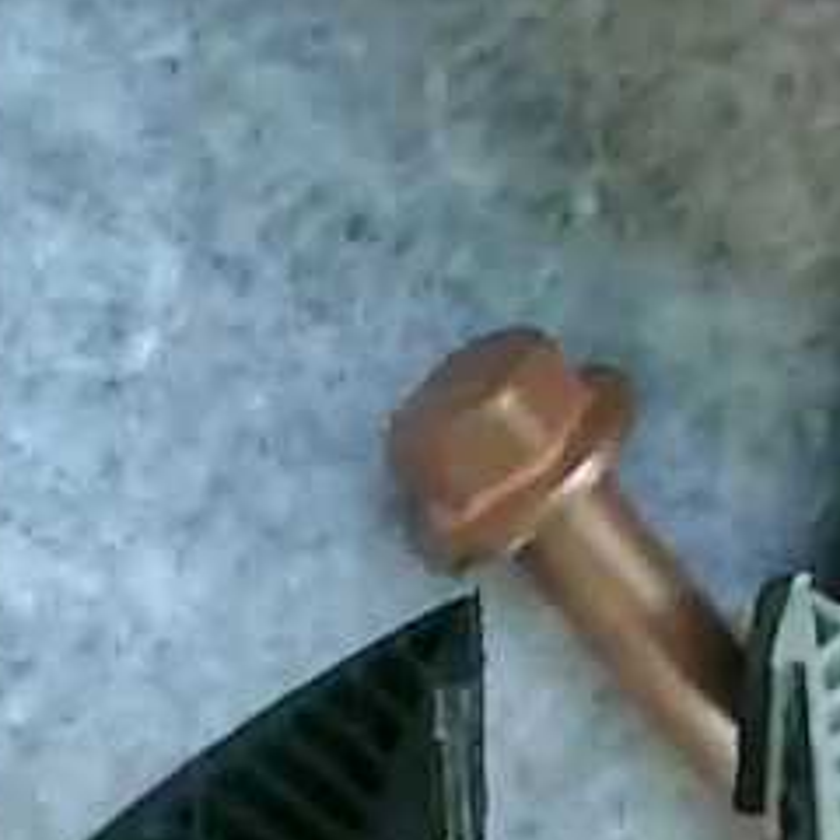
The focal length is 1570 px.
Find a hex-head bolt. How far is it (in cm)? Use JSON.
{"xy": [505, 442], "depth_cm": 11.3}
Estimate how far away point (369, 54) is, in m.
0.11
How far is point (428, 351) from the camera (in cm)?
12.1
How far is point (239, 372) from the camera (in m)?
0.12
